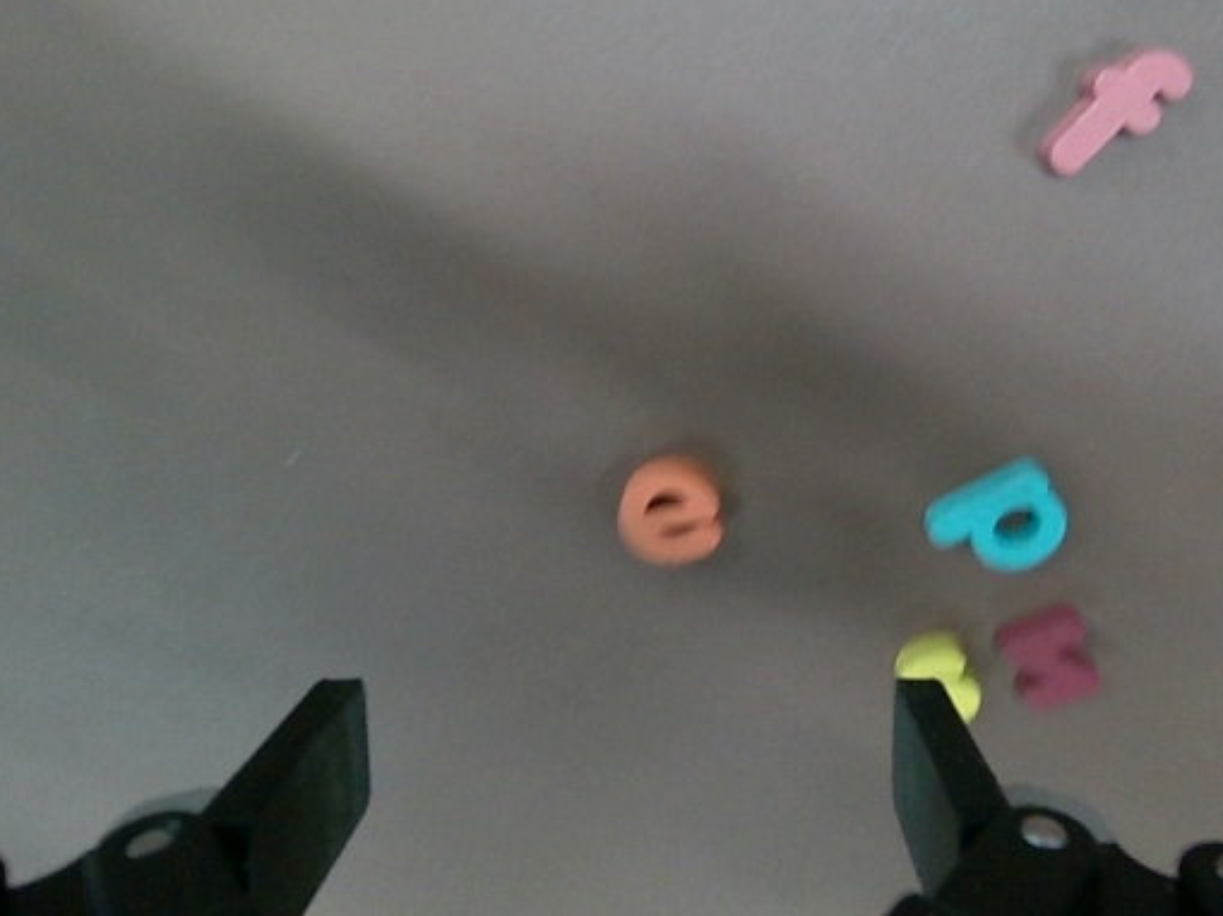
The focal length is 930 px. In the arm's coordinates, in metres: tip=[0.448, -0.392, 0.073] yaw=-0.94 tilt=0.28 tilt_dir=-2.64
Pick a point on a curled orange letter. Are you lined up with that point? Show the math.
Curled orange letter: at (669, 508)
Where the gripper would land: (657, 495)
Offset right in the picture ≈ 0.003 m
Offset up in the picture ≈ -0.005 m
Picture right, in the arm's axes = (cos(yaw), sin(yaw)) = (cos(-0.94), sin(-0.94)) = (0.590, -0.808)
Picture up, in the arm's axes = (-sin(yaw), cos(yaw)) = (0.808, 0.590)
Move = offset right × picture right + offset up × picture up = 0.003 × (0.590, -0.808) + (-0.005) × (0.808, 0.590) = (-0.002, -0.005) m
New position = tip + move = (0.448, -0.392) + (-0.002, -0.005) = (0.446, -0.397) m
Length of the move = √((-0.002)² + (-0.005)²) = 0.005 m
Lined up (within 0.02 m)? 0.005 < 0.02, so yes
